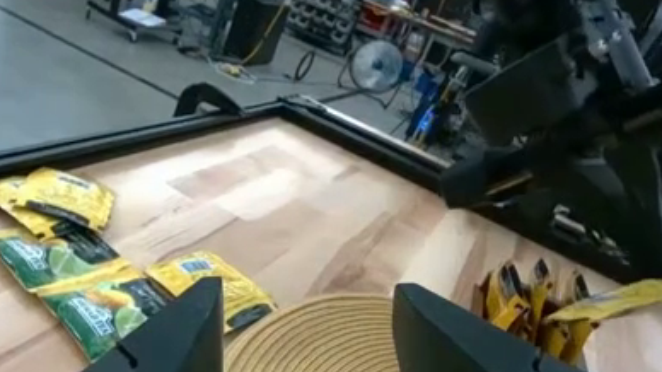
Pixel (16, 28) vs pixel (4, 101), which is nearer the lens? -> pixel (4, 101)
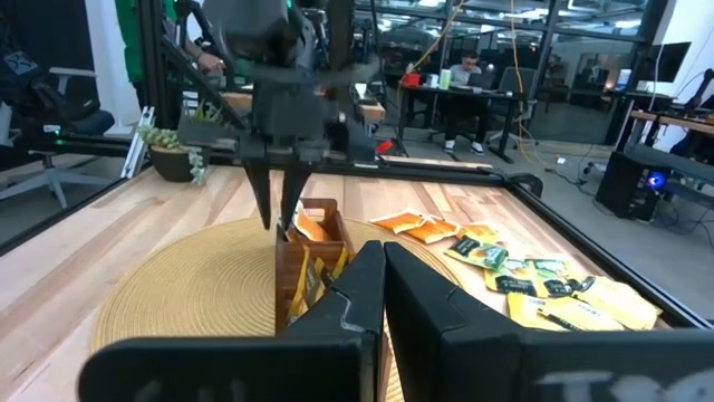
Pixel (359, 133) vs pixel (96, 126), which is nearer the lens? -> pixel (359, 133)
